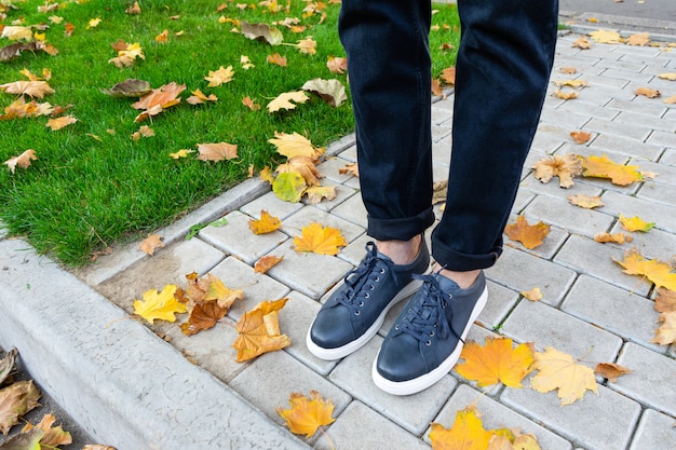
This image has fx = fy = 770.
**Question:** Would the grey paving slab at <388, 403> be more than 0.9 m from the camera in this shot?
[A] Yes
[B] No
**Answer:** A

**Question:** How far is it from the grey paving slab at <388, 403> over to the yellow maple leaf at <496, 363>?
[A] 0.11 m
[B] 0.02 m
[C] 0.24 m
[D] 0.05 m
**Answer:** C

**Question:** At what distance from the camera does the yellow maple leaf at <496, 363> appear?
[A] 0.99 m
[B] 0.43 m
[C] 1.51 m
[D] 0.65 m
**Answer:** C

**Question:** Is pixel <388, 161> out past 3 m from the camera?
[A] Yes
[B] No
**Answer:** B

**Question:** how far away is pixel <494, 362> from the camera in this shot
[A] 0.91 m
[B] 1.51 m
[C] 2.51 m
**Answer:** B

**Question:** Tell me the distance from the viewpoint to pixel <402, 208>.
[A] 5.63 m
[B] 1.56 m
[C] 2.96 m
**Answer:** B

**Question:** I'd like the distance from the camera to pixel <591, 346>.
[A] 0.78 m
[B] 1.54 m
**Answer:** B

